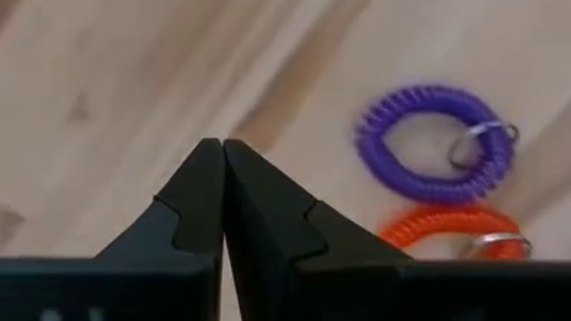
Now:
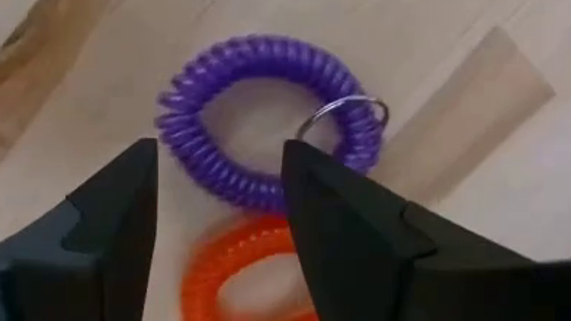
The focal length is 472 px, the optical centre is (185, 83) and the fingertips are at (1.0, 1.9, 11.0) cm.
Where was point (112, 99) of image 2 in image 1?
[323, 131]
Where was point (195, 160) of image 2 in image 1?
[382, 168]
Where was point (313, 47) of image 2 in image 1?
[460, 91]
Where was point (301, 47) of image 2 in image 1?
[452, 91]
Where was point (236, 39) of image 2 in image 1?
[405, 89]
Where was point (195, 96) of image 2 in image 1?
[380, 126]
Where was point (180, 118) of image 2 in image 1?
[369, 141]
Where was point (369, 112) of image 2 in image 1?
[504, 133]
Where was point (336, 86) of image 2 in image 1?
[479, 116]
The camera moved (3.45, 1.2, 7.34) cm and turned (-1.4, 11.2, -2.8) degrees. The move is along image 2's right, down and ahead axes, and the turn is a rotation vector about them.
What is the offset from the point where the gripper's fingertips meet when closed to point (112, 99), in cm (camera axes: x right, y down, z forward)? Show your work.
Same point in image 1: (323, 131)
Lens distortion: small
Without the rotation = (323, 131) rotated by (1.4, -11.2, 2.8) degrees = (225, 122)
Parallax in x = 225 - 112 = 113 px
Pixels from centre = 225 - 185 = 40 px
Depth = (focal length * move right - pixels from centre * move ahead) / parallax = (472 * 3.45 - 40 * 7.34) / 113 = (1628.4 - 293.6) / 113 = 1334.8 / 113 = 11.8 cm
Right of the camera = (x - centre x) * depth / focal length = (112 - 185) * 11.8 / 472 = -1.8 cm
Down from the camera = (y - centre y) * depth / focal length = (99 - 83) * 11.8 / 472 = 0.4 cm
From the fingertips = (right, down, depth) - fingertips = (-1.8, 0.4, 11.8) - (1.0, 1.9, 11.0) = (-2.8, -1.5, 0.8) cm
Is that point where the fingertips would close? maybe
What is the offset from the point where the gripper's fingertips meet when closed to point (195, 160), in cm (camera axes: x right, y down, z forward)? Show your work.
Same point in image 1: (382, 168)
Lens distortion: small
Without the rotation = (382, 168) rotated by (1.4, -11.2, 2.8) degrees = (276, 158)
Parallax in x = 276 - 195 = 81 px
Pixels from centre = 276 - 185 = 91 px
Depth = (focal length * move right - pixels from centre * move ahead) / parallax = (472 * 3.45 - 91 * 7.34) / 81 = (1628.4 - 667.94) / 81 = 960.46 / 81 = 11.9 cm
Right of the camera = (x - centre x) * depth / focal length = (195 - 185) * 11.9 / 472 = 0.3 cm
Down from the camera = (y - centre y) * depth / focal length = (160 - 83) * 11.9 / 472 = 1.9 cm
From the fingertips = (right, down, depth) - fingertips = (0.3, 1.9, 11.9) - (1.0, 1.9, 11.0) = (-0.7, 0.0, 0.9) cm
Is that point where the fingertips would close? maybe
